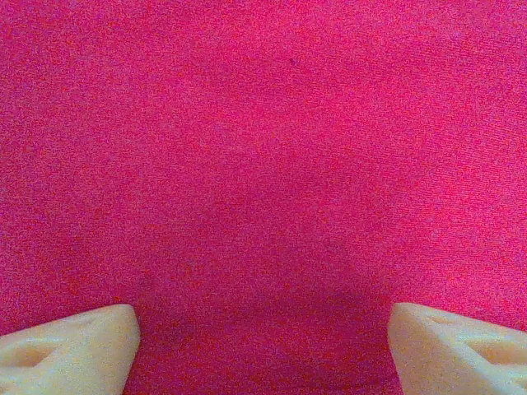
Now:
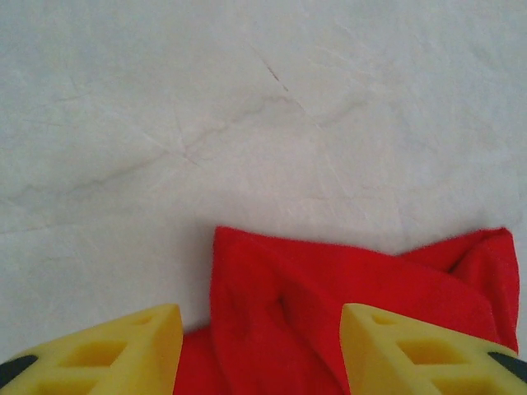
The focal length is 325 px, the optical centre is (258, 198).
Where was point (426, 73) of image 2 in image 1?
out of view
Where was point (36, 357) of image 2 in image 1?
on the gripper
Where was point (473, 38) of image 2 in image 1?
out of view
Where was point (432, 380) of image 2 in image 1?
on the gripper
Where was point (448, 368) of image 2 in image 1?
on the gripper
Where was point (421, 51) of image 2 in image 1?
out of view
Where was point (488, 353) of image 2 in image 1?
on the gripper
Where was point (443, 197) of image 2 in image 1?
out of view
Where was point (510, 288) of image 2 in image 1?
out of view
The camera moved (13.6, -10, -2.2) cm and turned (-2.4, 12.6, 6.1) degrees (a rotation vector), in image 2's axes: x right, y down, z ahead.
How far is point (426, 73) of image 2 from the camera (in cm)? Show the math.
In image 1: out of view, so can't triangulate
Depth ≈ 23.3 cm
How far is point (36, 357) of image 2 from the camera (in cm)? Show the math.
In image 1: it moves with the camera, so can't triangulate
Depth ≈ 6.3 cm
